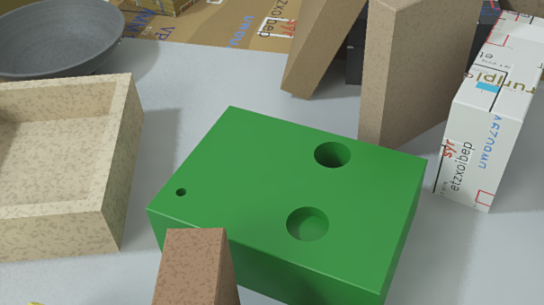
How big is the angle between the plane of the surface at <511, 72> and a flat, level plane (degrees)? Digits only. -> 0
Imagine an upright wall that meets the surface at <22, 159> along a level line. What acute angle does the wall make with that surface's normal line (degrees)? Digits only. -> 0
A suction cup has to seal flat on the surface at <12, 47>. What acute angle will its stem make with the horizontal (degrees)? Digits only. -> 46
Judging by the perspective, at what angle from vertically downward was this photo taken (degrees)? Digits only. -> 45
